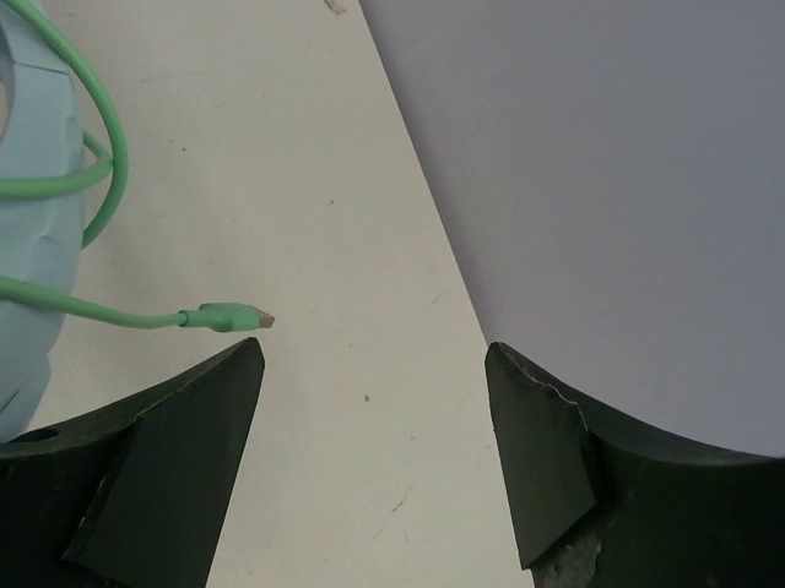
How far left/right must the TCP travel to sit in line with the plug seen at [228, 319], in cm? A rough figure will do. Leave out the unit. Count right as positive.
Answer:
-5
